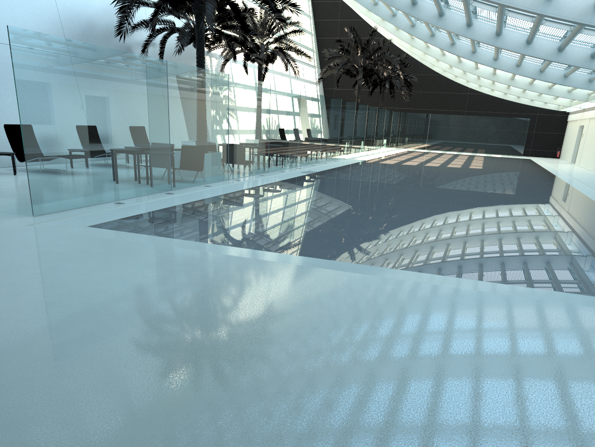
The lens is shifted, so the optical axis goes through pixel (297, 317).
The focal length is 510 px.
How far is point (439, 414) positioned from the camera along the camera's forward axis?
3.08 meters

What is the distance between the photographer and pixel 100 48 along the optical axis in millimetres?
8715

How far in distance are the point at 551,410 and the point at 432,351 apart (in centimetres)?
98

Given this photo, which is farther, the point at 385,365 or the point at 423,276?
the point at 423,276

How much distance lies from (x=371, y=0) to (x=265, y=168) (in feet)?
35.9

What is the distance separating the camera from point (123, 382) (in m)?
3.25

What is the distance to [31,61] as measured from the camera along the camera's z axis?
747cm

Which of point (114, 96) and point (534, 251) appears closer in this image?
point (534, 251)

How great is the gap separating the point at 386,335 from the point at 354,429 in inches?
57.6

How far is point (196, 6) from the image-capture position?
13143 millimetres

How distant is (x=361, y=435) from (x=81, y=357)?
2036mm

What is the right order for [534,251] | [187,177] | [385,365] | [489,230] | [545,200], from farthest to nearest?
[545,200], [187,177], [489,230], [534,251], [385,365]

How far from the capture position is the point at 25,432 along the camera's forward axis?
2.70 m

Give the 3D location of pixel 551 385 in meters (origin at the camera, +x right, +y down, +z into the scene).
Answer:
(1.76, 0.47, 3.52)

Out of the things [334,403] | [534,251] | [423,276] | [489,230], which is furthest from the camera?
[489,230]

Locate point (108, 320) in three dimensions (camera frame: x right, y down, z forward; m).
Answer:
(-1.56, 0.03, 4.19)

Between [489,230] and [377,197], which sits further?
[377,197]

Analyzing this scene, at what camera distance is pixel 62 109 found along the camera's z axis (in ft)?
26.8

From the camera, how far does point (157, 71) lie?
10284 mm

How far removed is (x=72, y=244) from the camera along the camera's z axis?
6.47 m

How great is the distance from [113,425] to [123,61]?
8.67 metres

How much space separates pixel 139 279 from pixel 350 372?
2.78m

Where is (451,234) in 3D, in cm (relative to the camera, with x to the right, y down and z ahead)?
(262, -142, 864)
